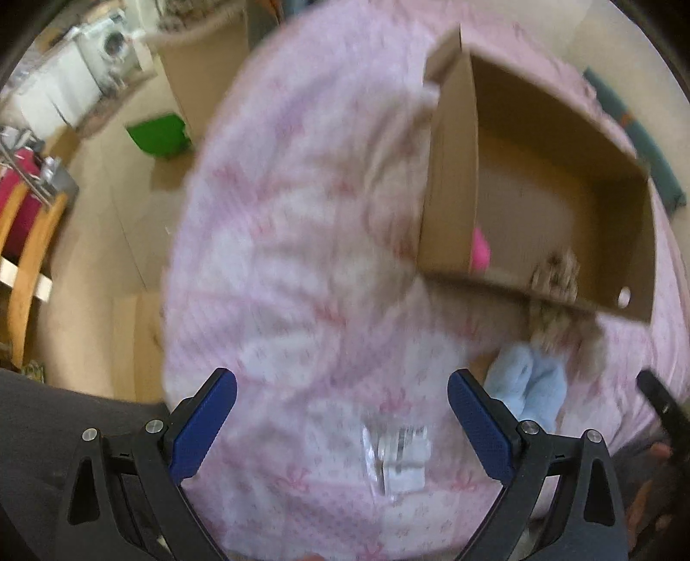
3D distance between the surface at column 455, row 172 and the surface at column 386, row 211 (inches): 3
3D distance between the surface at column 308, row 415 and the surface at column 350, row 292 (inches): 4
3D distance between the surface at column 298, row 231 and the surface at column 504, row 401 (inches): 8
the surface at column 242, row 108 distance from lens (inches): 9
the surface at column 298, row 231 camera range (inches): 8
the surface at column 455, row 172 z-depth (inches): 6
depth order the surface at column 350, row 292 vs the surface at column 308, row 415 - farther: surface at column 350, row 292
